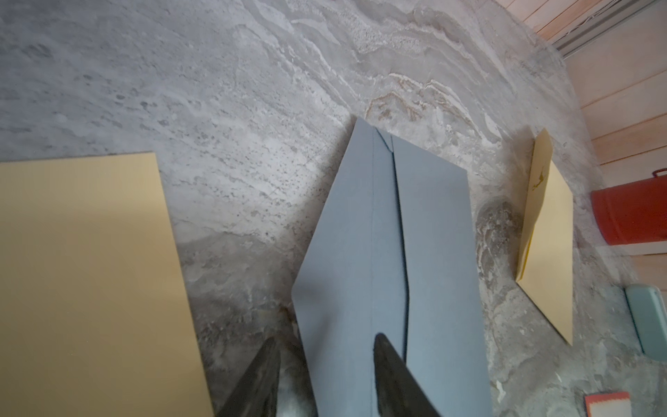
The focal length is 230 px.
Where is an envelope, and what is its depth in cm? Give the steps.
Position in the image: (545, 249)
Endpoints: (544, 129), (544, 314)
Span in pixels = 314 − 129 = 185 px
Physical span ≈ 20.7 cm
Distance from the camera = focal length × physical span ÷ span in pixels = 230 × 20.7 ÷ 185 = 25.7 cm
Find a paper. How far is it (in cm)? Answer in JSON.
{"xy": [100, 352], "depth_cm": 8.0}
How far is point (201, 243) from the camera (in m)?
0.102
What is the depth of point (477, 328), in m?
0.176
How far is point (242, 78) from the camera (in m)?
0.127
